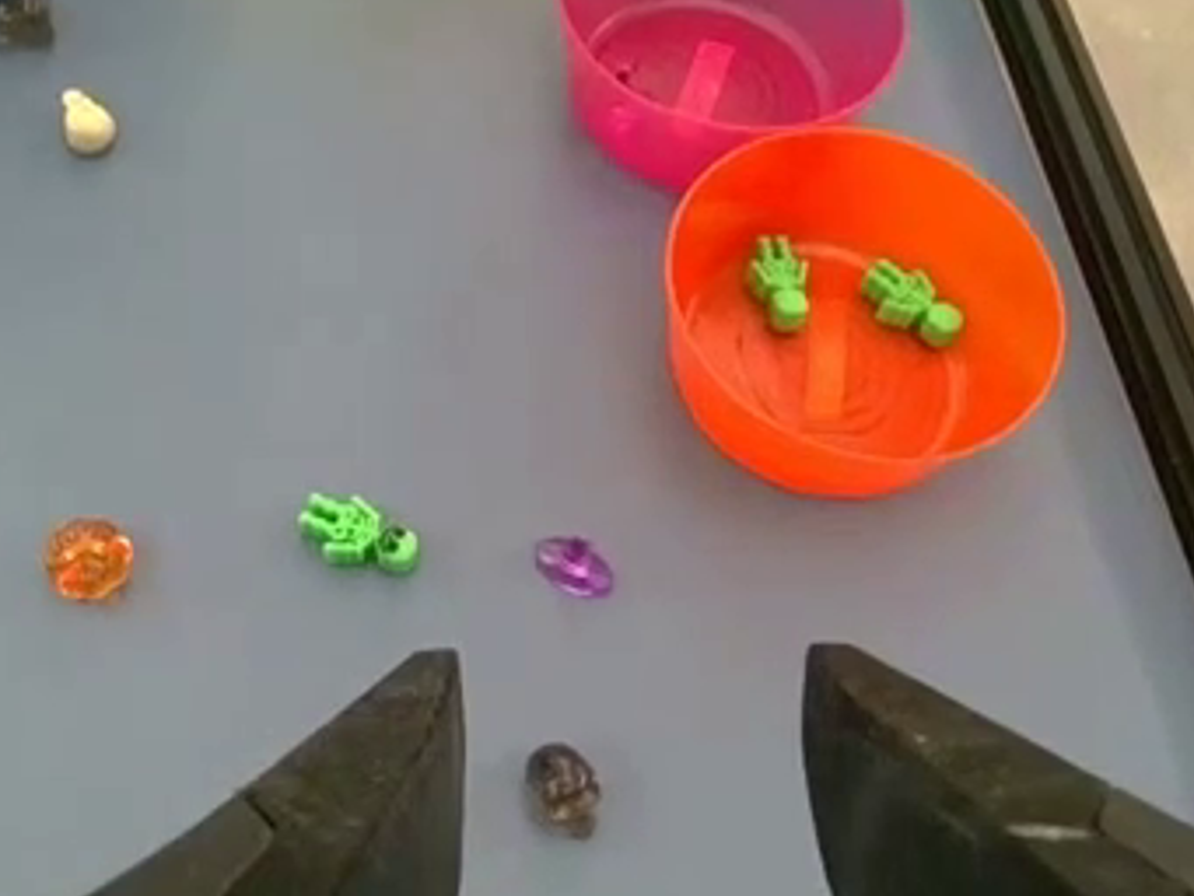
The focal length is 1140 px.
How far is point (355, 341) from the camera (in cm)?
36.0
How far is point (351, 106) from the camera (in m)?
0.401
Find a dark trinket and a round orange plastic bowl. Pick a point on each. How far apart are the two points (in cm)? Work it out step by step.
Dark trinket: pixel (561, 775), depth ~ 29.7 cm
Round orange plastic bowl: pixel (842, 407), depth ~ 36.1 cm
Gap in the image plane ~ 13.7 cm
Depth gap = 36.1 - 29.7 = 6.4 cm
Straight-line distance = sqrt(gap in the image plane**2 + depth gap**2) = sqrt(13.7**2 + 6.4**2) = 15.1 cm
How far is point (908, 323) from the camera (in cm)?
37.1
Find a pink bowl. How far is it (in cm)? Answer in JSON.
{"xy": [730, 5], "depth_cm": 42.7}
